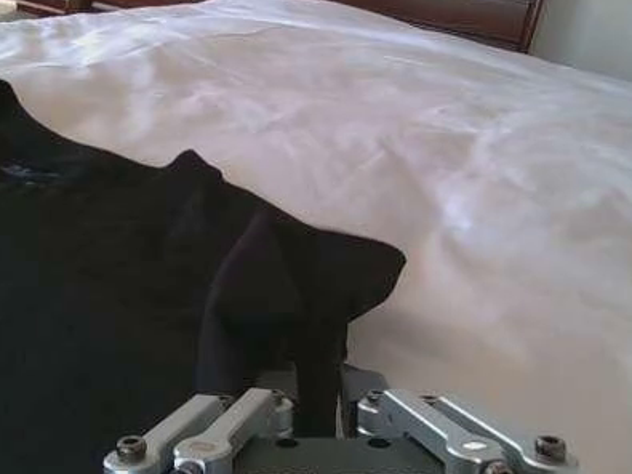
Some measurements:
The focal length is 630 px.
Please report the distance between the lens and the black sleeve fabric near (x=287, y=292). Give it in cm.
25.2 cm
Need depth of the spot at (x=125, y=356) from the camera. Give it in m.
0.255 m
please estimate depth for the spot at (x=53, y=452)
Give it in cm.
20.5 cm
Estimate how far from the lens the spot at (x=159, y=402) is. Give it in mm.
239 mm
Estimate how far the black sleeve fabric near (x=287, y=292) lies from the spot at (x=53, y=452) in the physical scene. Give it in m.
0.103 m
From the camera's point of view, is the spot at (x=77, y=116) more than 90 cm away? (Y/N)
N
